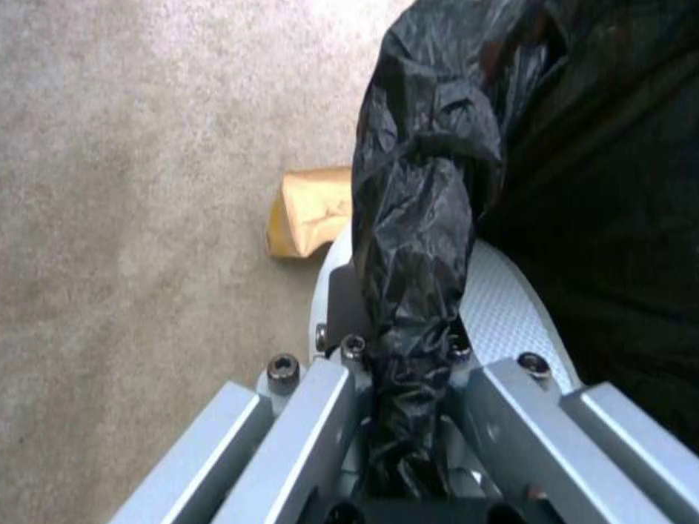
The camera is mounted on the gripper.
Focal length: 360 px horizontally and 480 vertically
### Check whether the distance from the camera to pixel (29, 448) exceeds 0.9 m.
No

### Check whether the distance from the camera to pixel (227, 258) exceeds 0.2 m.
Yes

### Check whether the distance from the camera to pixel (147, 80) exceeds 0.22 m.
Yes

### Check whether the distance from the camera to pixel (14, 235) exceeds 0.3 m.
Yes

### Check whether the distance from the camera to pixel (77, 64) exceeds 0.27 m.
Yes

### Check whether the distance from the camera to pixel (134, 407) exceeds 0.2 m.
Yes

